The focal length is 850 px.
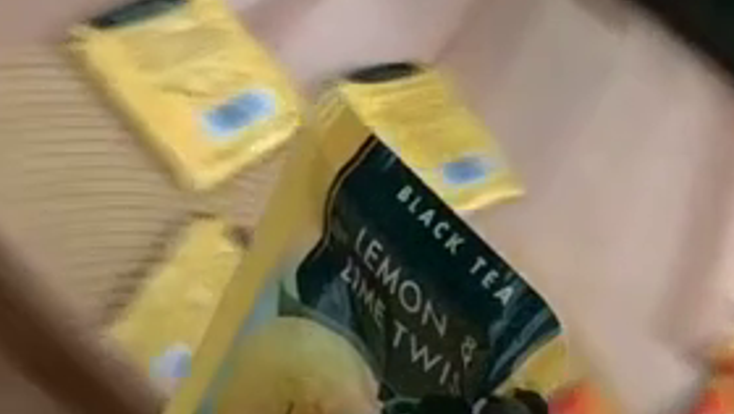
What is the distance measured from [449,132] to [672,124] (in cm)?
15.2

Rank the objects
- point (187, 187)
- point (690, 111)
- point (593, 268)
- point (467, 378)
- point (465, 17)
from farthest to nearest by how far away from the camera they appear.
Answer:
point (690, 111) → point (465, 17) → point (593, 268) → point (187, 187) → point (467, 378)

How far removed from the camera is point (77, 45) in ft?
1.009

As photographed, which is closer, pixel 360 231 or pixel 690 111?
pixel 360 231

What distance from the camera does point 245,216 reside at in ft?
0.986

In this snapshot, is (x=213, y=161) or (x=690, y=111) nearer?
(x=213, y=161)

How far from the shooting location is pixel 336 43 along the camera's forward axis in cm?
37.2

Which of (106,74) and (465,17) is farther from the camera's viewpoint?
(465,17)

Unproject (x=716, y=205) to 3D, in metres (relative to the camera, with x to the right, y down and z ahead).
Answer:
(0.174, 0.000, 0.421)

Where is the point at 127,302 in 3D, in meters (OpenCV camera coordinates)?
(-0.074, 0.030, 0.266)

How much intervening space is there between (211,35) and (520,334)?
0.249 m

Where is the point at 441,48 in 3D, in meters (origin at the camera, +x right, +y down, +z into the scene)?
(0.035, -0.071, 0.399)

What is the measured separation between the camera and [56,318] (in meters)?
0.204

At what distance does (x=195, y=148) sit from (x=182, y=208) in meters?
0.023

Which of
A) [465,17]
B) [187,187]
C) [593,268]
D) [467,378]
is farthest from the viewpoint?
[465,17]

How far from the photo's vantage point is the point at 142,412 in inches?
7.97

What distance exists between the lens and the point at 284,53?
13.98 inches

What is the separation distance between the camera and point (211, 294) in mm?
273

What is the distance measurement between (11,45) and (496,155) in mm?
193

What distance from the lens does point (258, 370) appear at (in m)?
0.130

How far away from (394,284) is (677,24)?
1.381ft

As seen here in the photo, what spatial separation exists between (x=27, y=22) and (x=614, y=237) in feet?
0.823

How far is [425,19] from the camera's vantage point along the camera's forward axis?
1.329 ft
